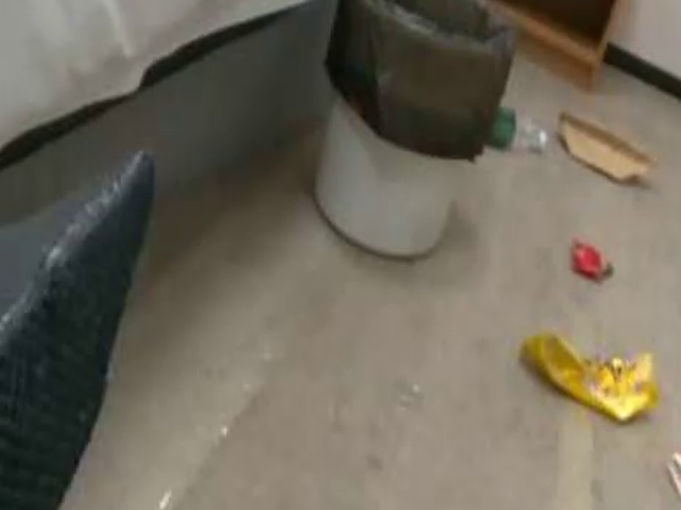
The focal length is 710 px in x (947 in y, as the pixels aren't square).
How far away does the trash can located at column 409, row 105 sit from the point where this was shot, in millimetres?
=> 859 millimetres
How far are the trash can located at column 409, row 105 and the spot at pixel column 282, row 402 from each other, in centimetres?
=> 31.7 centimetres
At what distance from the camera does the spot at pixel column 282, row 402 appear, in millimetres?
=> 726 millimetres
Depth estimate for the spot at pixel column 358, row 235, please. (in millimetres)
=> 959 millimetres
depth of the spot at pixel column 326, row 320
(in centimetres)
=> 83.9 centimetres
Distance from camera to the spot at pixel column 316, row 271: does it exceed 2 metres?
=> no
